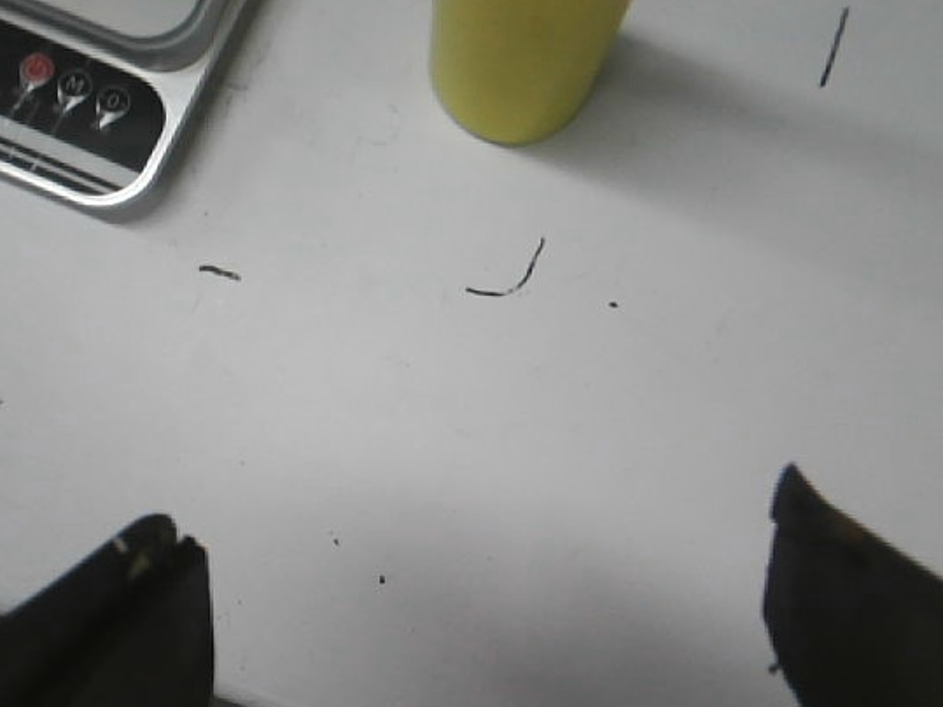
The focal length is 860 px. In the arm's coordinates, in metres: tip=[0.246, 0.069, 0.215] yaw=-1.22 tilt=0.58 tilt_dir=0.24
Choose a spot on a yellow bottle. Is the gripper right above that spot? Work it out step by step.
Yellow bottle: pixel (534, 23)
Where the gripper would land: (448, 544)
Error right in the picture ≈ 0.024 m
Error up in the picture ≈ 0.145 m
Picture right, in the arm's axes = (cos(yaw), sin(yaw)) = (cos(-1.22), sin(-1.22)) = (0.344, -0.939)
Picture up, in the arm's axes = (-sin(yaw), cos(yaw)) = (0.939, 0.344)
Move = error right × picture right + error up × picture up = 0.024 × (0.344, -0.939) + 0.145 × (0.939, 0.344) = (0.144, 0.027) m
Goal = tip + move = (0.246, 0.069) + (0.144, 0.027) = (0.390, 0.096) m
Length of the move = √(0.144² + 0.027²) = 0.147 m
Lined up (within 0.02 m)? 0.147 ≥ 0.02, so no
